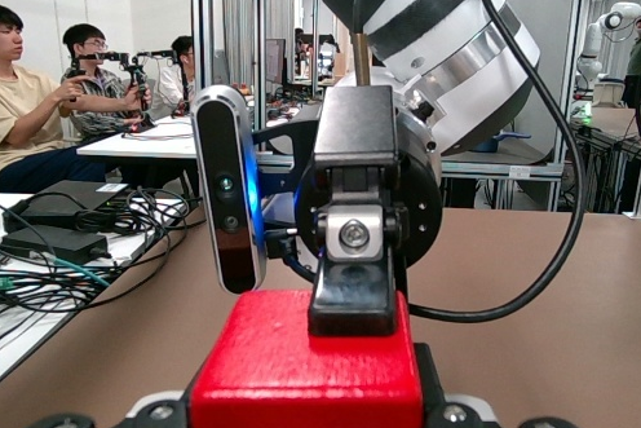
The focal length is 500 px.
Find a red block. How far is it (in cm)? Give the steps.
Position in the image: (292, 406)
Edge pixels: (194, 387), (419, 387)
Apparent size = 419 - 194 = 225 px
Actual size: about 4.7 cm
Depth = focal length * actual size / apparent size = 500 * 4.7 / 225 = 10.4 cm
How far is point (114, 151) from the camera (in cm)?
210.2
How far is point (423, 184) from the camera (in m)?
0.250
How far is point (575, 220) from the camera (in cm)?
33.8
